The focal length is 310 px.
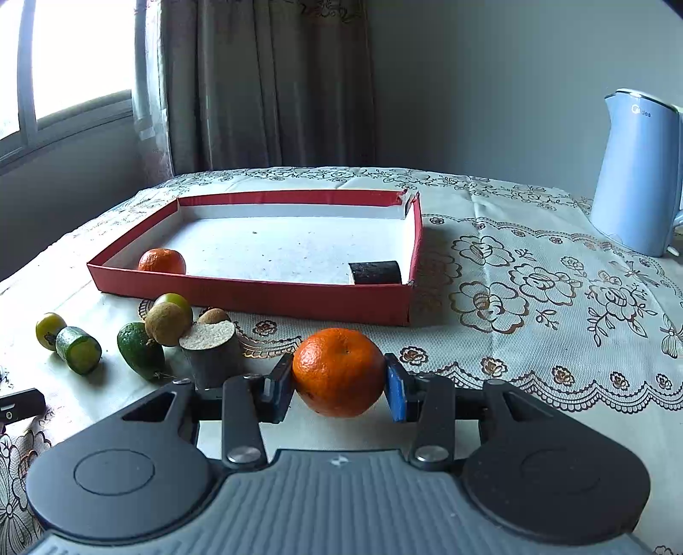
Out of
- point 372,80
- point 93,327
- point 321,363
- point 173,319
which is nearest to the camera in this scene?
point 321,363

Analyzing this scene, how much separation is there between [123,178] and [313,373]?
97.8 centimetres

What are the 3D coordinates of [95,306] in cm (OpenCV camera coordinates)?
(-24.2, 2.2, 25.1)

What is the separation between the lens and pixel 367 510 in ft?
0.140

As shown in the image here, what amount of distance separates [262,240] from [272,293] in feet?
0.448

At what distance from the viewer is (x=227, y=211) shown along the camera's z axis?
0.394 metres

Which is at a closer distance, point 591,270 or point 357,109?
point 591,270

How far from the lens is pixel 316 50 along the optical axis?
3.110 ft

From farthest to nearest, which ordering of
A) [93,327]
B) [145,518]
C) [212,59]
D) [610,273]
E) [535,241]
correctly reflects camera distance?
[212,59] > [535,241] > [610,273] > [93,327] > [145,518]

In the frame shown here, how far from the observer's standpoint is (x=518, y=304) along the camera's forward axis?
226mm

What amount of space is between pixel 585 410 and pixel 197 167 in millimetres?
920

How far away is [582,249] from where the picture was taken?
0.303 meters

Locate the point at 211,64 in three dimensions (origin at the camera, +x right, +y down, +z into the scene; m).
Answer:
(-0.331, -0.574, 0.640)

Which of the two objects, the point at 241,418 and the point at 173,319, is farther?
the point at 173,319

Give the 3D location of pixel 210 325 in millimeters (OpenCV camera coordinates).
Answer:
(-77, 25, 182)

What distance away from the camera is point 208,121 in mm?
711

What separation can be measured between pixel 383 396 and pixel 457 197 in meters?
0.373

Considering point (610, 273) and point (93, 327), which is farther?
point (610, 273)

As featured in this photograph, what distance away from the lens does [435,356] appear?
0.189 metres

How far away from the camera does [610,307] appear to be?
0.211 m

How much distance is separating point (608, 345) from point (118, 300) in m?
0.430

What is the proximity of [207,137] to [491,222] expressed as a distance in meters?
0.727

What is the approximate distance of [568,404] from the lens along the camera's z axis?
0.145 meters
